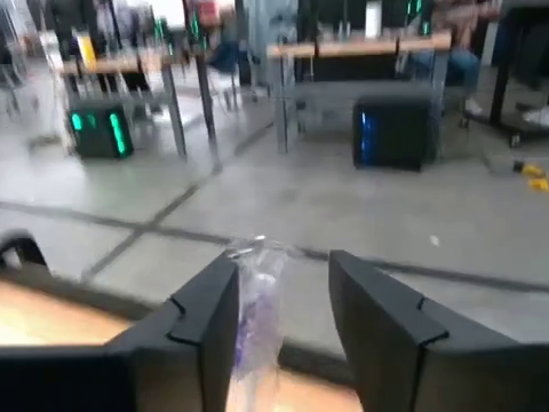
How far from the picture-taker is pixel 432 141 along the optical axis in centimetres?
268.0

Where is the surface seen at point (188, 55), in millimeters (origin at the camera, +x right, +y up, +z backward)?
(-772, 1343, -3258)

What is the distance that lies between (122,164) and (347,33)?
2.177 meters

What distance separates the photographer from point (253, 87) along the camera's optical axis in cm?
490.7

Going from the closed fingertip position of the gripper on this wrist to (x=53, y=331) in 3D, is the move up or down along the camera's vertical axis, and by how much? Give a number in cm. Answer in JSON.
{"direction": "down", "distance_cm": 11.4}

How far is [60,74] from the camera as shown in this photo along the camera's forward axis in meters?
3.492

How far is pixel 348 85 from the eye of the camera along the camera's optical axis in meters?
2.747

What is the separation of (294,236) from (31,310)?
168.5 cm

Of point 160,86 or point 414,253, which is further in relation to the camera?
point 160,86

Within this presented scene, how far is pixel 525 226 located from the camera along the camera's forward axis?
1949 mm

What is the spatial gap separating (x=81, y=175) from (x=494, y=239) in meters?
3.045

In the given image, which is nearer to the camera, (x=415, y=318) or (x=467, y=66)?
(x=415, y=318)

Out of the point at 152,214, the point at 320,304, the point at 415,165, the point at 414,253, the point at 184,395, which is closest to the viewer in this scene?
the point at 184,395

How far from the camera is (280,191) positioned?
2.532 m

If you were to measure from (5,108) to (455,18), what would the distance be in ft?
19.283

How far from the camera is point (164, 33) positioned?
3.371 metres

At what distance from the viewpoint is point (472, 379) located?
50mm

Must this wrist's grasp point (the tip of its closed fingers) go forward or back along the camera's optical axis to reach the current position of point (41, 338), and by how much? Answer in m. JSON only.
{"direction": "forward", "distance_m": 0.259}

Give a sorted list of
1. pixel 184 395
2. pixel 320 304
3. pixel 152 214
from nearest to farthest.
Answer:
pixel 184 395 → pixel 320 304 → pixel 152 214

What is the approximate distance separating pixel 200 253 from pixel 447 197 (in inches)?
58.81

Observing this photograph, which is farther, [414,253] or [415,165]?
[415,165]

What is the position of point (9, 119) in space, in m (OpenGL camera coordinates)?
(-3.731, 1.217, -4.981)

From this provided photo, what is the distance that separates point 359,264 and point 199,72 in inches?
145.56

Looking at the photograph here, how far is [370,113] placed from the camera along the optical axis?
2.551 m

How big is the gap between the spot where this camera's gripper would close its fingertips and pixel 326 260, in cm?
176.1

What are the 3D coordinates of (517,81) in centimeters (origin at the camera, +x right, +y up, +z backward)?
(248.8, 127.3, -391.2)

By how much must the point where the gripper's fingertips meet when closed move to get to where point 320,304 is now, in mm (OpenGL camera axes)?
(187, -394, -1455)
